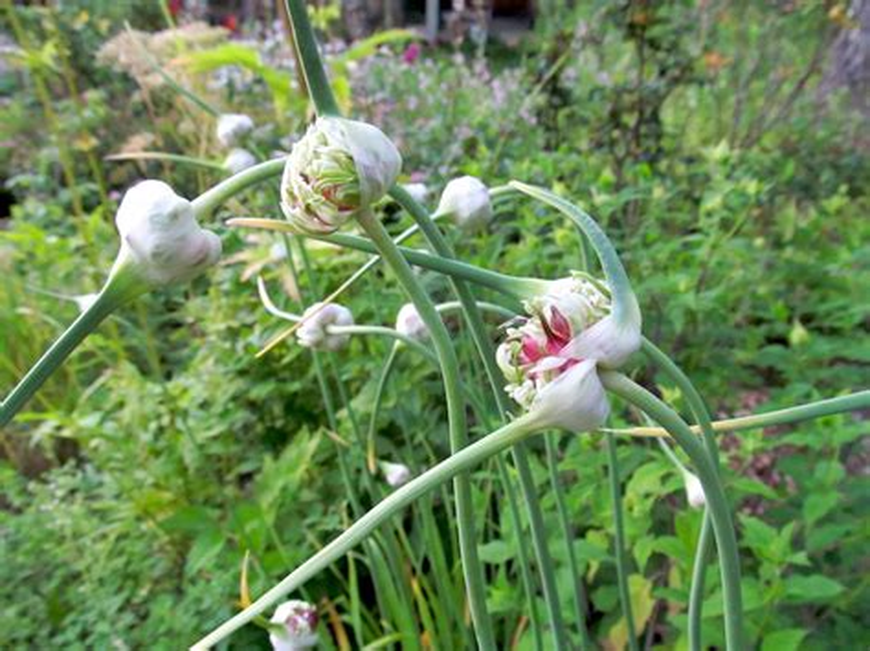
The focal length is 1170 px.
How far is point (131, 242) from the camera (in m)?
0.381
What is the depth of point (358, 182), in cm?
36.5
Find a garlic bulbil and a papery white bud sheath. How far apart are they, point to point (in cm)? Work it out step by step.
Garlic bulbil: pixel (566, 353), depth ≈ 34.4 cm
Papery white bud sheath: pixel (336, 173), depth ≈ 36.2 cm
Difference across the image ≈ 8.8 cm
Depth difference = 36.2 − 34.4 = 1.8 cm
Distance = √(difference across the image² + depth difference²) = √(8.8² + 1.8²) = 9.0 cm
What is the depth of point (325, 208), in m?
0.364
